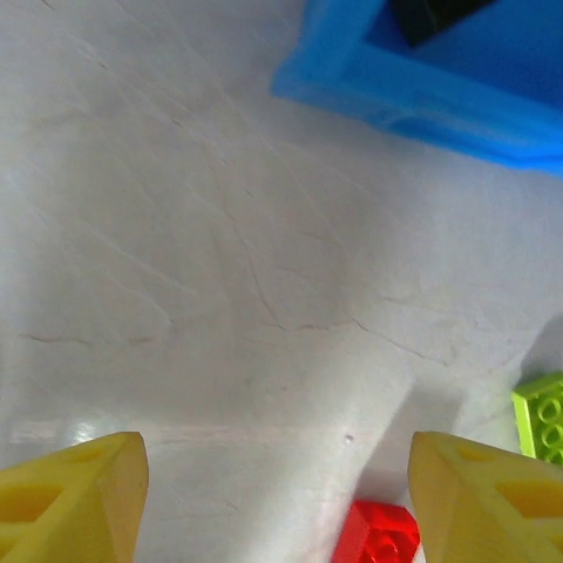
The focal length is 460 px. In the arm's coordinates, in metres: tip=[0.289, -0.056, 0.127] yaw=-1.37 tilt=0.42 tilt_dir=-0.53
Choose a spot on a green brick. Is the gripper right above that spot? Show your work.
Green brick: at (544, 401)
Where the gripper would land: (202, 330)
Error right in the picture ~ 0.176 m
Error up in the picture ~ -0.050 m
Picture right, in the arm's axes = (cos(yaw), sin(yaw)) = (cos(-1.37), sin(-1.37)) = (0.199, -0.980)
Picture up, in the arm's axes = (-sin(yaw), cos(yaw)) = (0.980, 0.199)
Move = error right * picture right + error up * picture up = 0.176 * (0.199, -0.980) + (-0.050) * (0.980, 0.199) = (-0.014, -0.182) m
Goal = tip + move = (0.289, -0.056) + (-0.014, -0.182) = (0.275, -0.238) m
Length of the move = sqrt((-0.014)**2 + (-0.182)**2) = 0.183 m
Lined up (within 0.02 m)? 0.183 >= 0.02, so no
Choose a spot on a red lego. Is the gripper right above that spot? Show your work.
Red lego: at (380, 533)
Where the gripper would land: (202, 330)
Error right in the picture ~ 0.078 m
Error up in the picture ~ -0.100 m
Picture right, in the arm's axes = (cos(yaw), sin(yaw)) = (cos(-1.37), sin(-1.37)) = (0.199, -0.980)
Picture up, in the arm's axes = (-sin(yaw), cos(yaw)) = (0.980, 0.199)
Move = error right * picture right + error up * picture up = 0.078 * (0.199, -0.980) + (-0.100) * (0.980, 0.199) = (-0.082, -0.096) m
Goal = tip + move = (0.289, -0.056) + (-0.082, -0.096) = (0.207, -0.152) m
Length of the move = sqrt((-0.082)**2 + (-0.096)**2) = 0.126 m
Lined up (within 0.02 m)? 0.126 >= 0.02, so no
